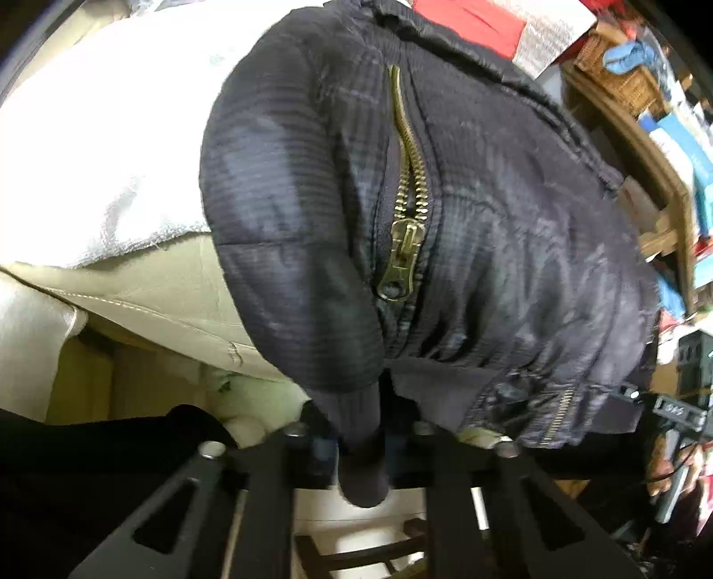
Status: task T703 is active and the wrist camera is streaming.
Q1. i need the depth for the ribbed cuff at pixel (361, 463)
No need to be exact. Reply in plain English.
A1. I'd estimate 0.09 meters.

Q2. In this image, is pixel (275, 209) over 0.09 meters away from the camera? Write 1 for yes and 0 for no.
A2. 0

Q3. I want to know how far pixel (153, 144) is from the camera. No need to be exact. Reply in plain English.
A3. Pixel (153, 144) sits about 0.06 meters away.

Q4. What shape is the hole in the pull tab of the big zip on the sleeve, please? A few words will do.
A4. Small and round

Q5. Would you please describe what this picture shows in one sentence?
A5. A black gripper is at the sleeve end of a dark, shiny jacket with brass-coloured zips, in a cluttered room with a white cloth on a pale padded surface to the left.

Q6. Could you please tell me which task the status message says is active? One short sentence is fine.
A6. The active task is T703.

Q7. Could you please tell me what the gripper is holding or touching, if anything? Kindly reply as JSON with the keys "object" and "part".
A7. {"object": "dark jacket", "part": "end of a sleeve"}

